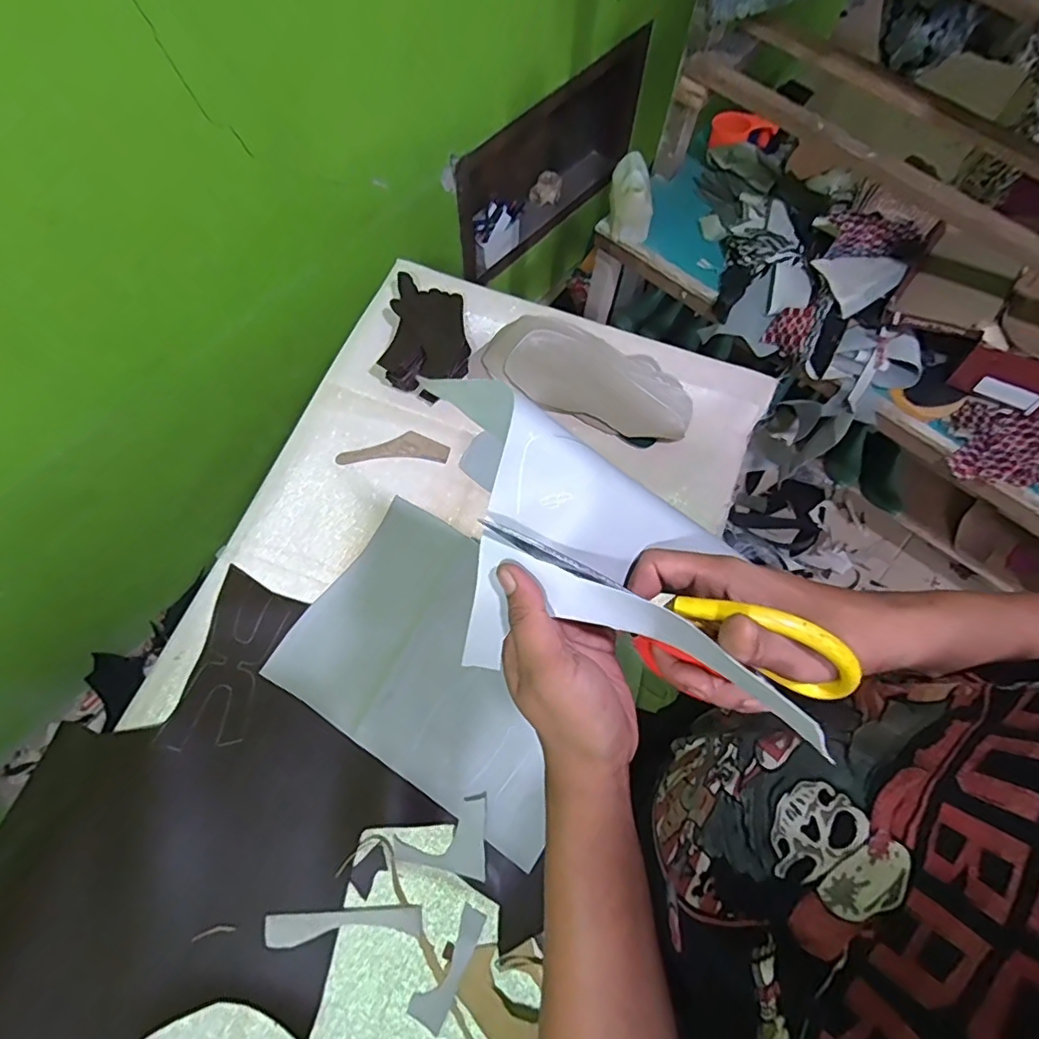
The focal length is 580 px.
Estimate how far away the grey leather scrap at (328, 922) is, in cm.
61.1
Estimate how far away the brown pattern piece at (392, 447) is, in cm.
81.2
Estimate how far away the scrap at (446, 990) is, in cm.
60.1
